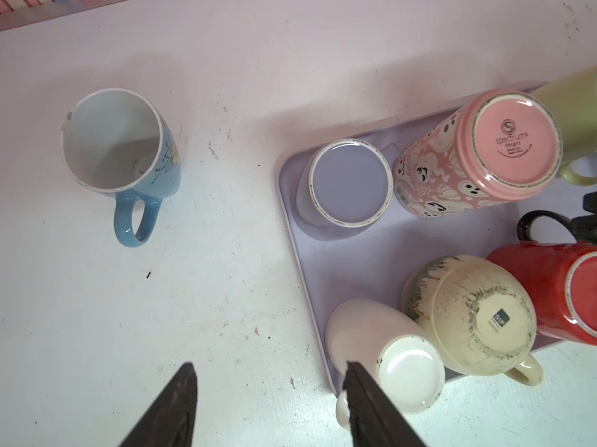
- Tell me the depth offset from the spot at x=370, y=411 to the spot at x=477, y=226.
- 28.2 cm.
- Which sits closer to the camera, the spot at x=295, y=437 or the spot at x=371, y=163, in this frame?
- The spot at x=371, y=163.
- how far is it the spot at x=295, y=437 to the spot at x=36, y=336
- 29.5 cm.
- Estimate depth: the spot at x=36, y=336.
- 28.0 cm.
- How far does the camera sit from the spot at x=26, y=207?
- 29.1 cm.
